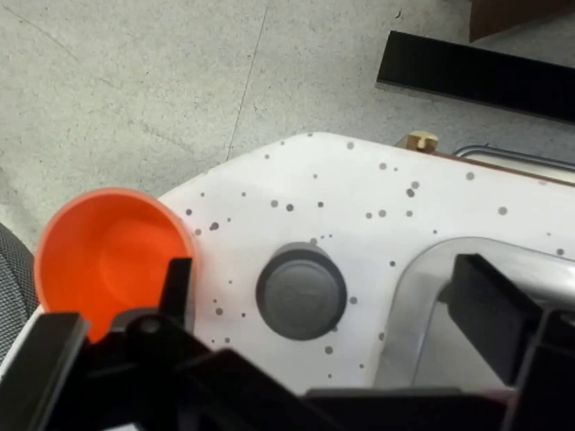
Give me the range from the camera to the spot at pixel x=28, y=17.
Options: 0.527 m | 0.756 m | 0.367 m
Answer: 0.756 m
Depth to the bench located at x=241, y=263, please.
Options: 0.072 m | 0.121 m | 0.335 m | 0.201 m
Answer: 0.201 m
Which is closest to the camera between the spot at pixel x=172, y=101 and the spot at pixel x=171, y=203?
Options: the spot at pixel x=171, y=203 | the spot at pixel x=172, y=101
Answer: the spot at pixel x=171, y=203
distance camera the spot at pixel x=20, y=423
Options: 0.049 m | 0.081 m
Answer: 0.081 m
